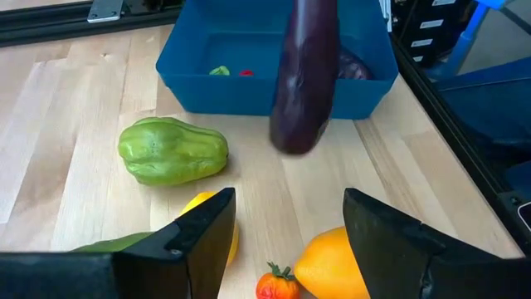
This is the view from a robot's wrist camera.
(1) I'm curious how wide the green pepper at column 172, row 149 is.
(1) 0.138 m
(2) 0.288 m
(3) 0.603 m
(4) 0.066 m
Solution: (4) 0.066 m
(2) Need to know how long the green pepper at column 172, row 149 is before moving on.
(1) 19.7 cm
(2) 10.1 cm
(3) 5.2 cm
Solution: (2) 10.1 cm
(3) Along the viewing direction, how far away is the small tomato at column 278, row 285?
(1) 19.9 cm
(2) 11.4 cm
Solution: (1) 19.9 cm
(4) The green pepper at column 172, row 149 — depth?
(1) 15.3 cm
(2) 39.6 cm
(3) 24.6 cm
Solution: (3) 24.6 cm
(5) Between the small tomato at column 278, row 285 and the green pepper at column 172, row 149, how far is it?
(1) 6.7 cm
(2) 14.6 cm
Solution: (2) 14.6 cm
